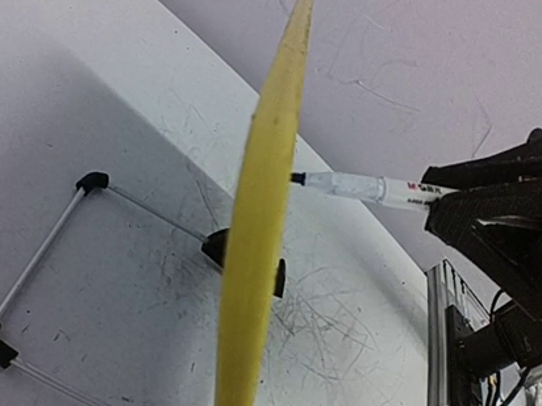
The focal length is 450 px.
Q: Which is the closer of the two, the surface at 517,50 or the surface at 230,33?
A: The surface at 517,50
Q: Need the closer of the surface at 288,275 and the surface at 336,88 to the camera.
A: The surface at 288,275
Q: What's the distance to the surface at 374,359 from the camera position?
A: About 42 centimetres
Q: is the surface at 441,199 closer than 30 centimetres to the camera
A: Yes
Q: Tell me the distance from the viewpoint to the surface at 454,113.
A: About 59 centimetres
Q: Report the point-to-point distance between the surface at 454,113 and the surface at 230,33.
A: About 34 centimetres
Q: Give me the direct distance from the surface at 441,199 to the surface at 374,359.
A: About 31 centimetres
